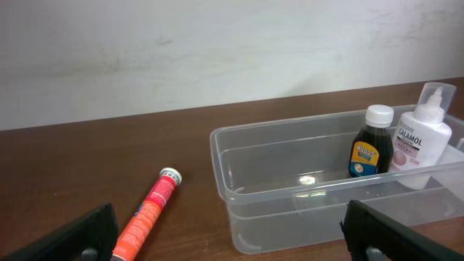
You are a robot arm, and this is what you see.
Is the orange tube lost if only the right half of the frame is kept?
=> yes
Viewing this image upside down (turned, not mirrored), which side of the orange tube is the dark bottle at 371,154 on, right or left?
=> left
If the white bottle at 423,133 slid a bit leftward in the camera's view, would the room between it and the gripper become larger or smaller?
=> smaller
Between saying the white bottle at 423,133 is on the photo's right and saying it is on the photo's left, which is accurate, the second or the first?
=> the first
